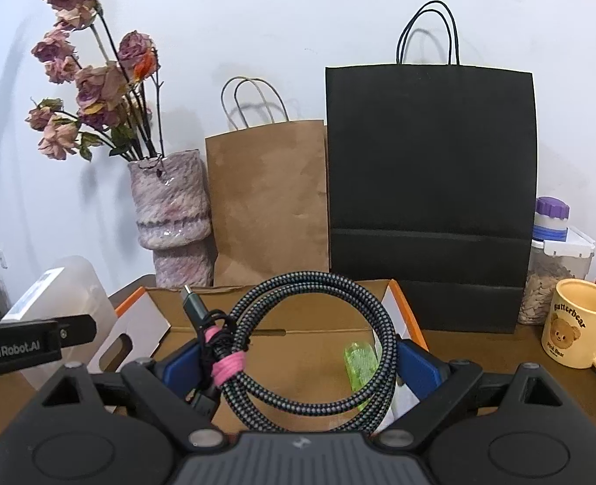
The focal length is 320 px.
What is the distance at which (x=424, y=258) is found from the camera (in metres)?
0.370

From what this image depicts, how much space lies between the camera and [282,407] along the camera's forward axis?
0.114m

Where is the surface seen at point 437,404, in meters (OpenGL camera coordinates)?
(0.033, -0.037, -0.064)

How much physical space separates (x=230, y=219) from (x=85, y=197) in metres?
0.491

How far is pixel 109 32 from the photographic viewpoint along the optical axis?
529 mm

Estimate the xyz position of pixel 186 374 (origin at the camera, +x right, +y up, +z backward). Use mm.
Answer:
(-41, -48, -107)

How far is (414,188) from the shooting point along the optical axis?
0.354 m

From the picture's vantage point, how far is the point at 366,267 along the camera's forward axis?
0.398 meters

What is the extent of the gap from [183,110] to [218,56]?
0.119 meters

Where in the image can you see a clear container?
(560, 270)

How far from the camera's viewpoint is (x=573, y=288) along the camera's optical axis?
0.300 meters

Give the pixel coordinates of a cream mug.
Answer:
[581,331]

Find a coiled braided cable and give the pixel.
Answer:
(315, 344)

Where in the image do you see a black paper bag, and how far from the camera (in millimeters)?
[431, 195], 349 millimeters

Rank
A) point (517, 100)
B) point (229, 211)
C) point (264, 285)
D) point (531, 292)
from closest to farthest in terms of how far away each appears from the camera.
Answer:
point (264, 285)
point (517, 100)
point (531, 292)
point (229, 211)

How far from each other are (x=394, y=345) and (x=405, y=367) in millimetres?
12

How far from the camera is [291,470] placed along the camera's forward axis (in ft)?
0.147

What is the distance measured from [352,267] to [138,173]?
0.352m

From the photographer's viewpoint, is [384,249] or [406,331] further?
[384,249]

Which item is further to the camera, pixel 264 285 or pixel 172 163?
pixel 172 163

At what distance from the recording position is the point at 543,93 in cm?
34.3
